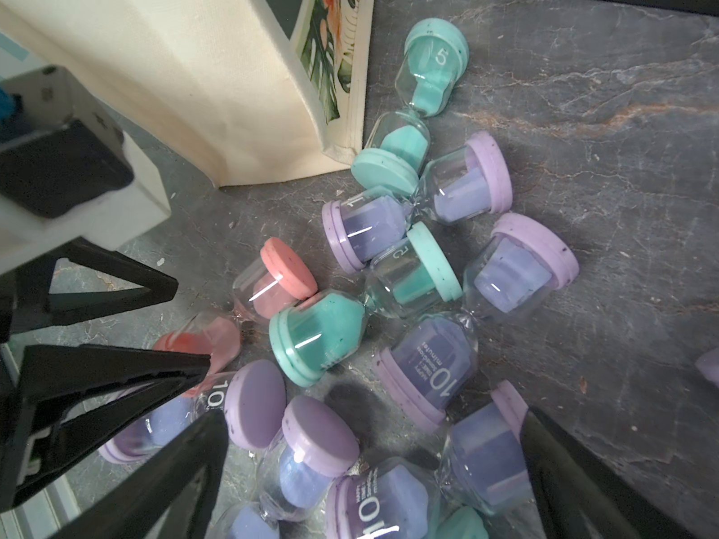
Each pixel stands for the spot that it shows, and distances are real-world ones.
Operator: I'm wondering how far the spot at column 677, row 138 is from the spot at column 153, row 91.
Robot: approx. 29.9 cm
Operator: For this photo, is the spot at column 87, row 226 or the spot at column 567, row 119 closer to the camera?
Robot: the spot at column 87, row 226
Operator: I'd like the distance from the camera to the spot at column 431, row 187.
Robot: approx. 16.9 cm
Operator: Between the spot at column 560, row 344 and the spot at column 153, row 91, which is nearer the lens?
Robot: the spot at column 560, row 344
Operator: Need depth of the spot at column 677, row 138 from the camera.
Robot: approx. 15.7 cm
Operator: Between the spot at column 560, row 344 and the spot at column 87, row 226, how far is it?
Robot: approx. 21.2 cm
